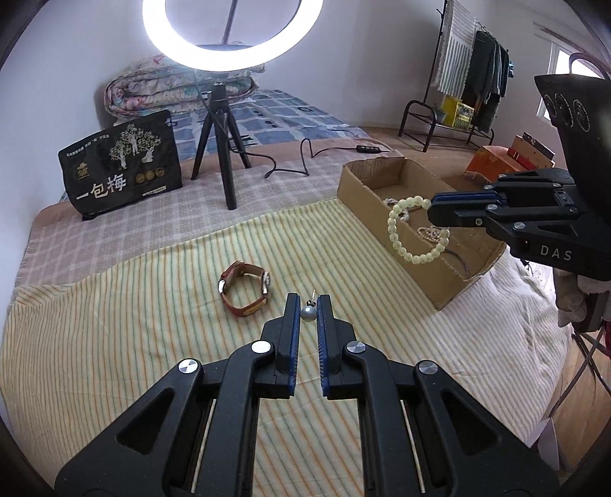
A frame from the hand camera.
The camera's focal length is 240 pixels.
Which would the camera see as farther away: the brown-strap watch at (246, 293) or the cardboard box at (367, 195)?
From the camera's viewpoint, the farther of the brown-strap watch at (246, 293) and the cardboard box at (367, 195) is the cardboard box.
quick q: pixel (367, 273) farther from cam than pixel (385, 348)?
yep
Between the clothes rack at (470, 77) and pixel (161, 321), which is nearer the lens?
Looking at pixel (161, 321) and the clothes rack at (470, 77), the camera sits closer to pixel (161, 321).
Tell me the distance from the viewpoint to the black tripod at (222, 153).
The distance between the camera and the black tripod at (222, 153) comes out to 33.2 cm.
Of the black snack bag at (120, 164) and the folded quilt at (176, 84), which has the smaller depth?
In this photo, of the black snack bag at (120, 164) and the folded quilt at (176, 84), the one closer to the camera is the black snack bag.
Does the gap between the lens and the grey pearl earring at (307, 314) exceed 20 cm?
nope
